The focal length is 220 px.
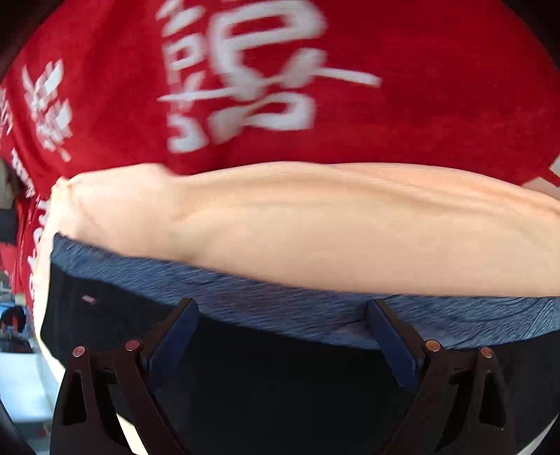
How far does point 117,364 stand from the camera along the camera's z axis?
50mm

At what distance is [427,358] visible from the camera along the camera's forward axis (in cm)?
5.7

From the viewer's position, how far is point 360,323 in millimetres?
112

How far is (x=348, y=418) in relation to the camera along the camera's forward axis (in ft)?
0.30
